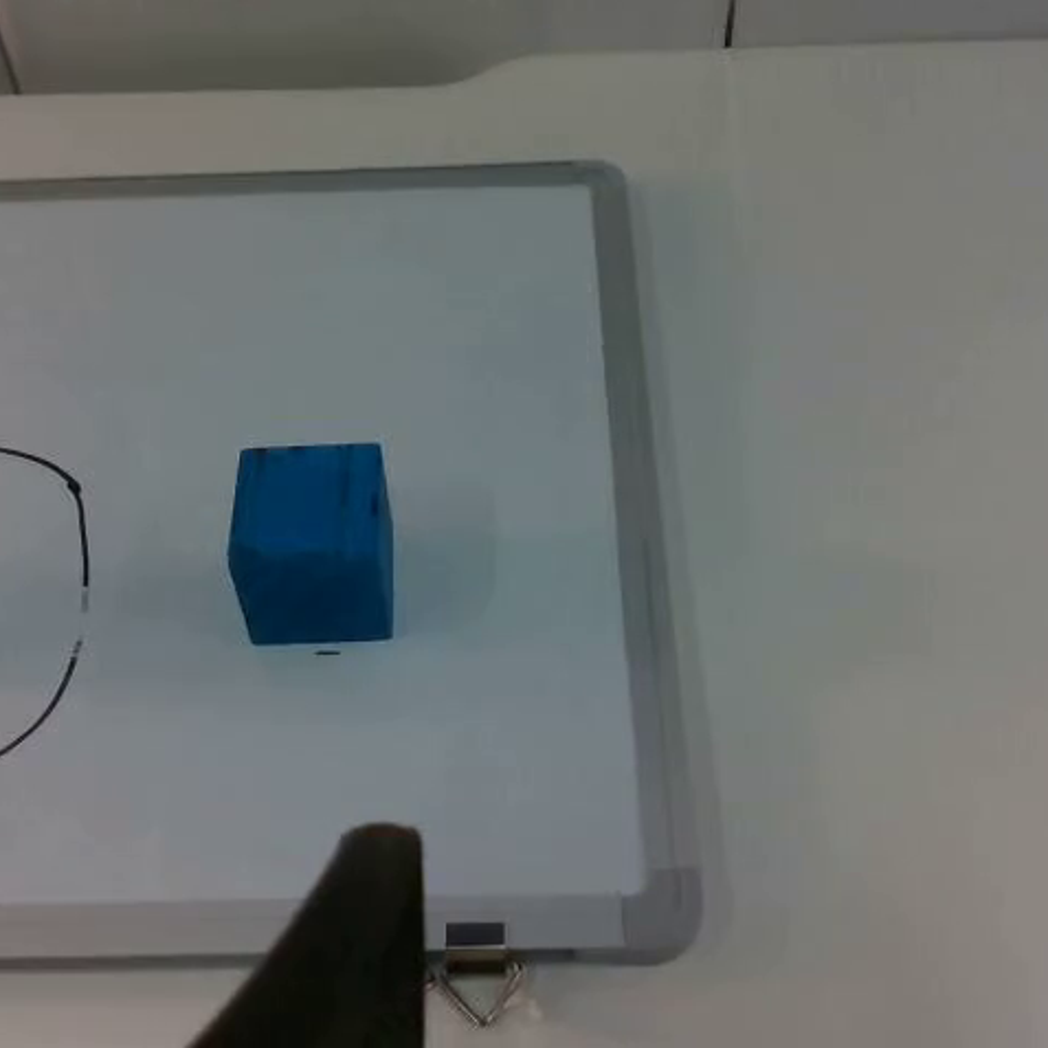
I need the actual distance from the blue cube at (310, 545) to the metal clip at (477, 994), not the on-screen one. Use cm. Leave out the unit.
14.5
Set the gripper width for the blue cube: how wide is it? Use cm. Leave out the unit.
5.3
